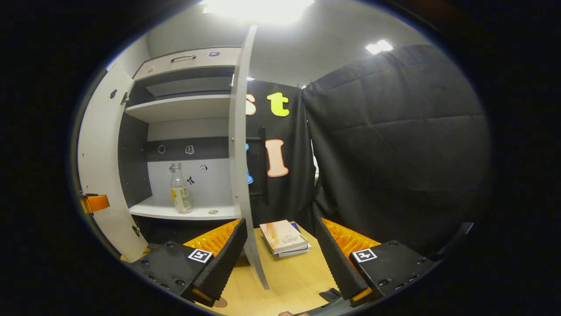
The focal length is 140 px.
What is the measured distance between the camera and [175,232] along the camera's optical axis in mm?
467

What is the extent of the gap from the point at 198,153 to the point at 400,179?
102.9 cm

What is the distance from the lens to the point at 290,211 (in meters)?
1.067

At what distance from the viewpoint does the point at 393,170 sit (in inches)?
21.96

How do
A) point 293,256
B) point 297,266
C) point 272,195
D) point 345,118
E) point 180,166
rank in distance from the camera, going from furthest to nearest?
point 272,195 → point 345,118 → point 293,256 → point 297,266 → point 180,166

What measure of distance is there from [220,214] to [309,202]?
0.847 m

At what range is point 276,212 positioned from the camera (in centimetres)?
101.4

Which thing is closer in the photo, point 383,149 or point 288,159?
point 383,149

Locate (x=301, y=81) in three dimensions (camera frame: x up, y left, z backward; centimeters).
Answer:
(98.5, -21.2, -127.9)

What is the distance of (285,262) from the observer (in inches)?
19.92

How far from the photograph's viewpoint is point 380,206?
62.0cm

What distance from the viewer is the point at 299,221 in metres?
1.085

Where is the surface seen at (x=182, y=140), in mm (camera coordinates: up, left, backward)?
(120, 489, -561)

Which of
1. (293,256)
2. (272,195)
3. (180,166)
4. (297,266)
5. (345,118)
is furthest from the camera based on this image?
(272,195)

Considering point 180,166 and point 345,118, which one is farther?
point 345,118

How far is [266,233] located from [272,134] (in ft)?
2.571

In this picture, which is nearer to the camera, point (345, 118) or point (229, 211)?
point (229, 211)

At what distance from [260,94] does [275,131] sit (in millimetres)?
388

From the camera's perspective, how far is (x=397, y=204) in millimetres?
525

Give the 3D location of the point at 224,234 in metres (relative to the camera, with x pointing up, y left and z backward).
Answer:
(-0.078, 0.054, -0.107)

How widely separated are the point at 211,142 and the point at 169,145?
0.234 metres

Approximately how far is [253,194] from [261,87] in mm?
980

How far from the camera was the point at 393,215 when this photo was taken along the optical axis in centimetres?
53.7
